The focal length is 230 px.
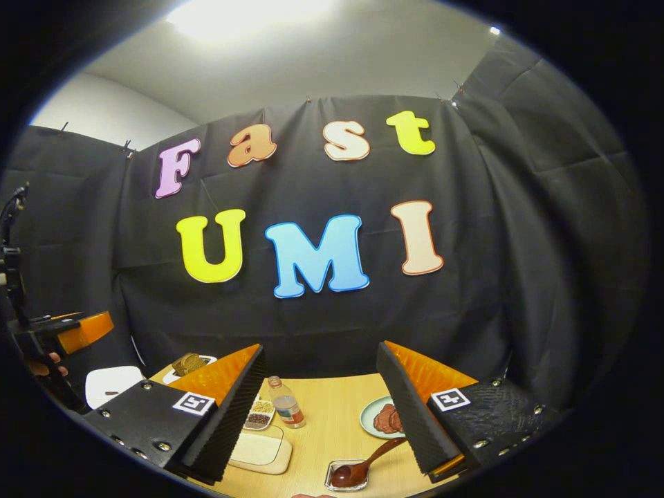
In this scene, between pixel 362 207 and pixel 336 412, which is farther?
pixel 362 207

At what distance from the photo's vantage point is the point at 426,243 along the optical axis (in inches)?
30.07

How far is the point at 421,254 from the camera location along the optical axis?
2.494 feet

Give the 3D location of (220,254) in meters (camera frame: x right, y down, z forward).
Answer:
(-0.419, 0.024, 0.766)

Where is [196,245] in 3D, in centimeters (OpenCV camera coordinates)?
(-53.3, -1.6, 76.3)

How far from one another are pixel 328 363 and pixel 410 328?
336mm

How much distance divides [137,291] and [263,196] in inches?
31.49

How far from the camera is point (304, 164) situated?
809 millimetres

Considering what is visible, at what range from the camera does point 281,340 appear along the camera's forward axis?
29.29 inches

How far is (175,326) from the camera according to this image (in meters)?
0.737

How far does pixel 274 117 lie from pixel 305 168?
35.8 centimetres

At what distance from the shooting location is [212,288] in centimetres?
75.8

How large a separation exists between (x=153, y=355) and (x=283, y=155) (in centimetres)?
123.3

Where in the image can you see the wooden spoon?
(360, 470)

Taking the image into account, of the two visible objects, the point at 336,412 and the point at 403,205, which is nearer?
the point at 336,412

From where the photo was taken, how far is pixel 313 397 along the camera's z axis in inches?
21.01

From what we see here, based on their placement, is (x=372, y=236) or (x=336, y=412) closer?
(x=336, y=412)

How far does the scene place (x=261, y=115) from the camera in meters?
0.831
